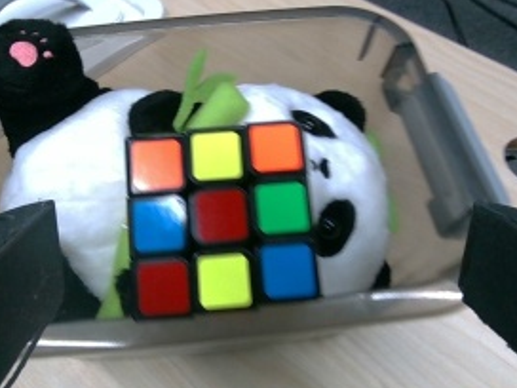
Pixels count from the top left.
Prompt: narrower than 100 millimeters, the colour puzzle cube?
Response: Yes.

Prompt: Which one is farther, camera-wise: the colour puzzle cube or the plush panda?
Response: plush panda

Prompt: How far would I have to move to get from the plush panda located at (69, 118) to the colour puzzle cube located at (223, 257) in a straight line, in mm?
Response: 115

